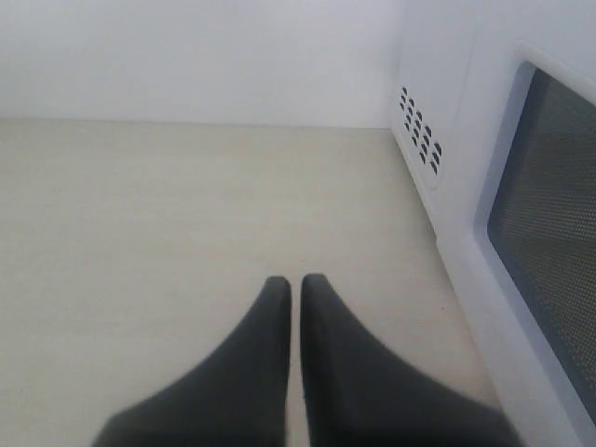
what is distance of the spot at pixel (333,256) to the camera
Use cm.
approx. 41.7 centimetres
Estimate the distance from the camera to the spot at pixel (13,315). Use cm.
approx. 35.0 centimetres
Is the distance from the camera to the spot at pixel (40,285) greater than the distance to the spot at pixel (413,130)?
no
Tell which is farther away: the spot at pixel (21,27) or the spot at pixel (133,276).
the spot at pixel (21,27)
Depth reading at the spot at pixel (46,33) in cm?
approx. 57.1 centimetres
